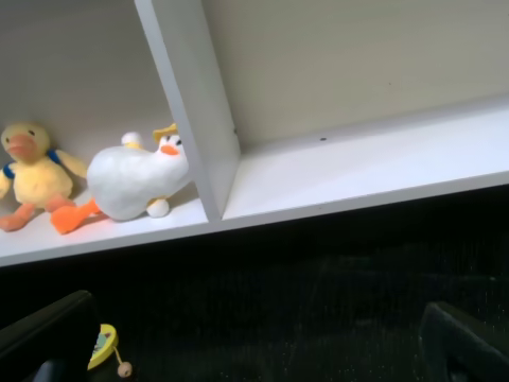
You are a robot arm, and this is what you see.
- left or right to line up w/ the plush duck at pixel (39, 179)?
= left
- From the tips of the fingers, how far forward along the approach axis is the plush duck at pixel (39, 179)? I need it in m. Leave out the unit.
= 0.300
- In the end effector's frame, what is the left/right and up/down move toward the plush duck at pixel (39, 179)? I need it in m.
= left: 0.278; down: 0.110
